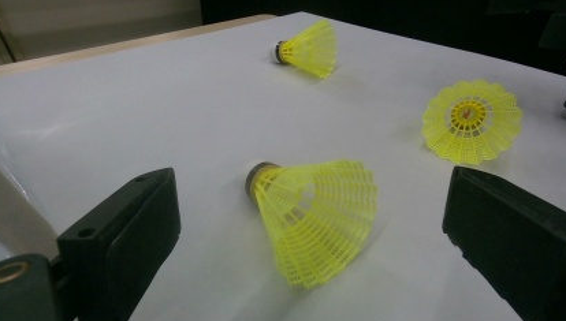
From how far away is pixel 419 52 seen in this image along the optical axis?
456 mm

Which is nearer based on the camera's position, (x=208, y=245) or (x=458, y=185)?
(x=458, y=185)

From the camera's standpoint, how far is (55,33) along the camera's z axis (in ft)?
4.007

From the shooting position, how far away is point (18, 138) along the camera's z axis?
0.230m

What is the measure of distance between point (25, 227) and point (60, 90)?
266mm

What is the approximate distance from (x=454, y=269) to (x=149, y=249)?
0.161m

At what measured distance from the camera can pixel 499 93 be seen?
21.6 cm

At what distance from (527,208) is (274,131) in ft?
0.674

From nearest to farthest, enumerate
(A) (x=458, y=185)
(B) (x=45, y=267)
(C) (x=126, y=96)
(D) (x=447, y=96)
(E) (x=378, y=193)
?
1. (B) (x=45, y=267)
2. (A) (x=458, y=185)
3. (E) (x=378, y=193)
4. (D) (x=447, y=96)
5. (C) (x=126, y=96)

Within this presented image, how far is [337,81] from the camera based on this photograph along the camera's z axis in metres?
0.356

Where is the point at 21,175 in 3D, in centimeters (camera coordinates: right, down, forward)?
(-17.8, 1.0, 19.9)

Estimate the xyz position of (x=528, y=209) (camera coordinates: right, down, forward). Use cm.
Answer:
(5.7, 1.2, 6.9)

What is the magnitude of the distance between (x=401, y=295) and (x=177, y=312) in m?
0.109

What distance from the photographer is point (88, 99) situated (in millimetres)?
284

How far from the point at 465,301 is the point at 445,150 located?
13.5 centimetres

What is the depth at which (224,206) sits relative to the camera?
18.9 cm

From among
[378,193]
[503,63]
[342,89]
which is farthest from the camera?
[503,63]

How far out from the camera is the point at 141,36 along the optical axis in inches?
59.25

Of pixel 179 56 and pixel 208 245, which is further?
pixel 179 56

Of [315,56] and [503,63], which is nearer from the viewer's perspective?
[315,56]

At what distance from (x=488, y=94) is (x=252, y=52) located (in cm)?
29.6

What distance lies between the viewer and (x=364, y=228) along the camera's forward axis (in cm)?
16.4

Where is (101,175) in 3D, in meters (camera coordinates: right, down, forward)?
(-0.126, 0.010, 0.204)
